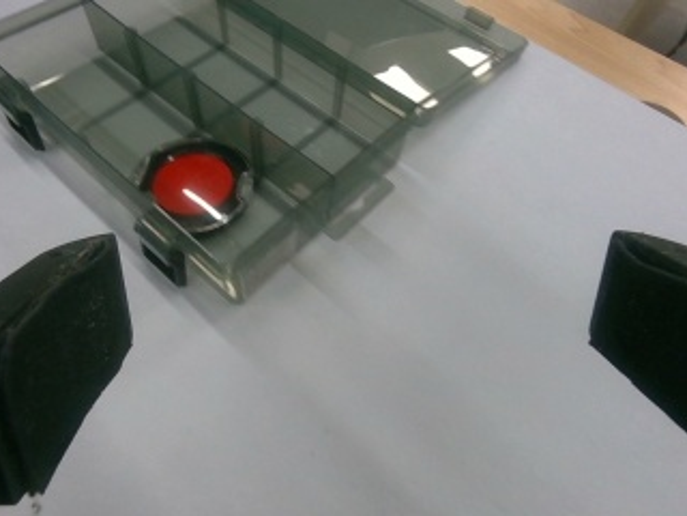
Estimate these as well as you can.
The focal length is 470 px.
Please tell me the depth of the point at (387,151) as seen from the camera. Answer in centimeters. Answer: The depth is 23.1 cm.
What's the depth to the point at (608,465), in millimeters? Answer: The camera is 193 mm from the point at (608,465).
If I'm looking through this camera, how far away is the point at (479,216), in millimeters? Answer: It's 255 mm away.
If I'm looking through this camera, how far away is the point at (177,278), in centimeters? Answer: Estimated at 20.4 cm.
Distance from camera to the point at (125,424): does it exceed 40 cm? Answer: no
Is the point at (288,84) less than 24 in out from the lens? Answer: yes
